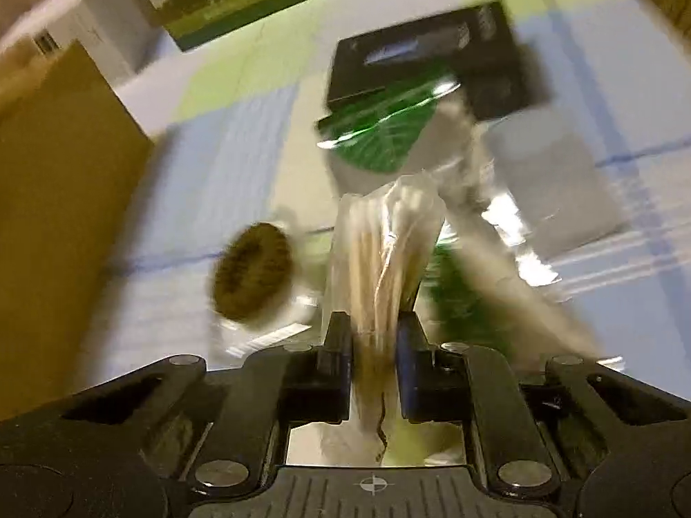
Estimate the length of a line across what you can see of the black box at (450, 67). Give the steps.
Physical span ~ 12.4 cm
Edge pixels: (327, 93), (520, 54)
Apparent span = sqrt((520 - 327)**2 + (93 - 54)**2) = 197 px
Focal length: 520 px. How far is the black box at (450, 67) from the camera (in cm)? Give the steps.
Distance from the camera = focal length * physical span / apparent span = 520 * 12.4 / 197 = 32.7 cm
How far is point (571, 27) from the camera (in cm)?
35.9
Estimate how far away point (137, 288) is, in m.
0.337
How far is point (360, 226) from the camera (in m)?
0.143
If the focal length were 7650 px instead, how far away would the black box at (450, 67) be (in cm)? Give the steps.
Distance from the camera = focal length * physical span / apparent span = 7650 * 12.4 / 197 = 481.5 cm
